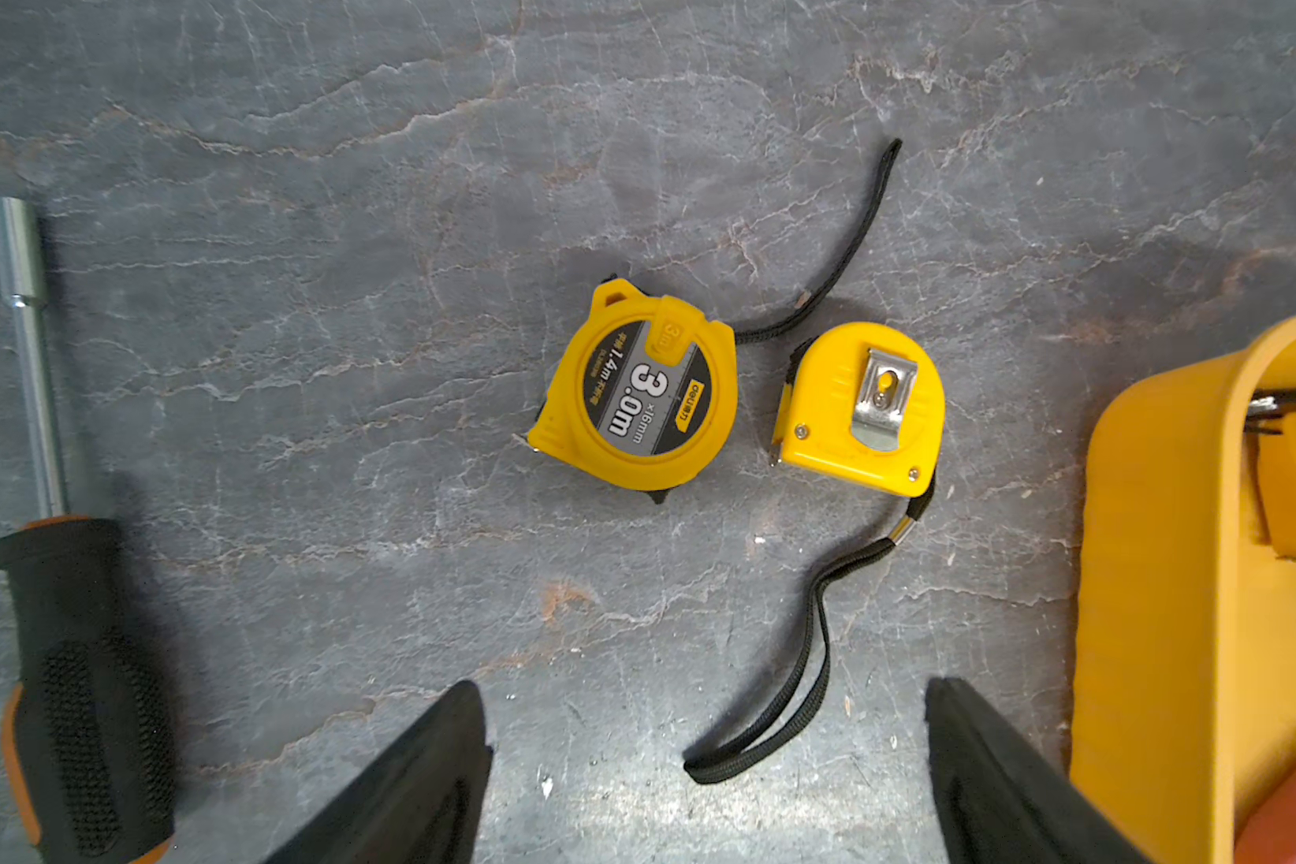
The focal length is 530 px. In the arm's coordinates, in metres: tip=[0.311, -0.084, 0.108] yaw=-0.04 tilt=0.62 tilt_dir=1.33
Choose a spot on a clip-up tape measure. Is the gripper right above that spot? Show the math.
Clip-up tape measure: pixel (862, 401)
Where the gripper would land: (662, 604)
Gap right in the image ≈ 0.067 m
Gap up in the image ≈ 0.067 m
Image right, in the arm's axes = (cos(yaw), sin(yaw)) = (cos(-0.04), sin(-0.04)) = (0.999, -0.040)
Image up, in the arm's axes = (-sin(yaw), cos(yaw)) = (0.040, 0.999)
Move = gap right × image right + gap up × image up = 0.067 × (0.999, -0.040) + 0.067 × (0.040, 0.999) = (0.070, 0.064) m
Target = tip + move = (0.311, -0.084) + (0.070, 0.064) = (0.381, -0.020) m
Distance to move = √(0.070² + 0.064²) = 0.095 m
Lined up (within 0.02 m)? 0.095 ≥ 0.02, so no
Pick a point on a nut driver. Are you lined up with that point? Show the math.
Nut driver: pixel (85, 694)
Where the gripper would land: (662, 604)
Gap right in the image ≈ -0.160 m
Gap up in the image ≈ -0.013 m
Image right, in the arm's axes = (cos(yaw), sin(yaw)) = (cos(-0.04), sin(-0.04)) = (0.999, -0.040)
Image up, in the arm's axes = (-sin(yaw), cos(yaw)) = (0.040, 0.999)
Move = gap right × image right + gap up × image up = -0.160 × (0.999, -0.040) + (-0.013) × (0.040, 0.999) = (-0.160, -0.007) m
Target = tip + move = (0.311, -0.084) + (-0.160, -0.007) = (0.151, -0.091) m
Distance to move = √((-0.160)² + (-0.007)²) = 0.160 m
Lined up (within 0.02 m)? 0.160 ≥ 0.02, so no
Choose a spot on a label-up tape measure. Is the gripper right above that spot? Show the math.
Label-up tape measure: pixel (638, 389)
Where the gripper would land: (662, 604)
Gap right in the image ≈ -0.011 m
Gap up in the image ≈ 0.068 m
Image right, in the arm's axes = (cos(yaw), sin(yaw)) = (cos(-0.04), sin(-0.04)) = (0.999, -0.040)
Image up, in the arm's axes = (-sin(yaw), cos(yaw)) = (0.040, 0.999)
Move = gap right × image right + gap up × image up = -0.011 × (0.999, -0.040) + 0.068 × (0.040, 0.999) = (-0.008, 0.068) m
Target = tip + move = (0.311, -0.084) + (-0.008, 0.068) = (0.303, -0.016) m
Distance to move = √((-0.008)² + 0.068²) = 0.068 m
Lined up (within 0.02 m)? 0.068 ≥ 0.02, so no
